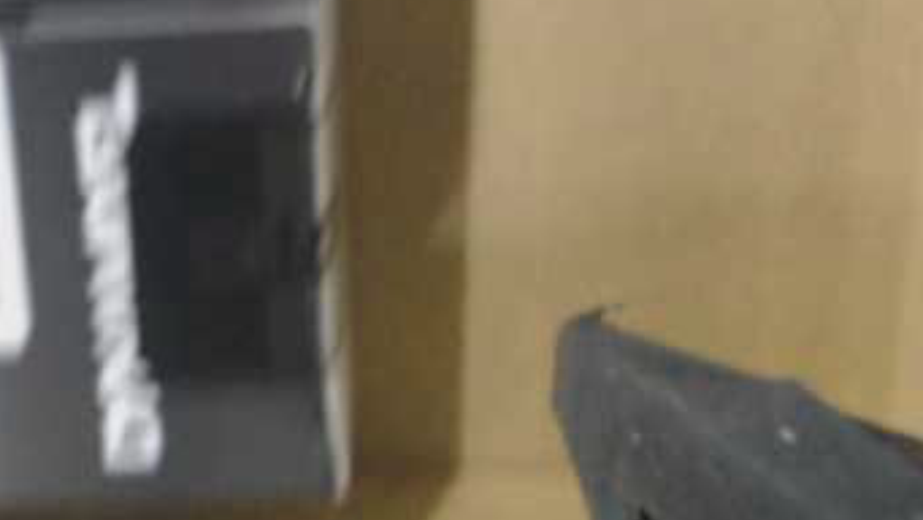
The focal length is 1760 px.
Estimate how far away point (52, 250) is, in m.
0.204
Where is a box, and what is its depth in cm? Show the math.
Pixel: (123, 258)
Endpoints: (112, 31), (135, 505)
Apparent span = sqrt((135 - 112)^2 + (505 - 31)^2) = 475 px
True span ≈ 5.8 cm
Distance = focal length * true span / apparent span = 1760 * 5.8 / 475 = 21.5 cm
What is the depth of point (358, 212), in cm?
25.0
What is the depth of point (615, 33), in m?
0.238
